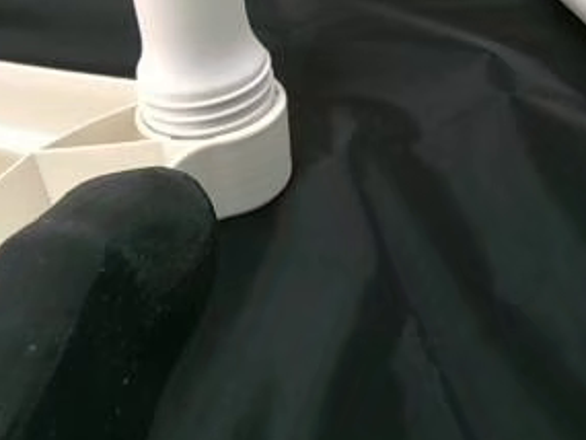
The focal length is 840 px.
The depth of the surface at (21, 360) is 0.06 m.
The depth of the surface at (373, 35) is 0.40 m.
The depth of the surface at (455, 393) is 0.23 m.
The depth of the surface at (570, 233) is 0.27 m.
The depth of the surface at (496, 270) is 0.26 m.
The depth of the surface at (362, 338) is 0.25 m.
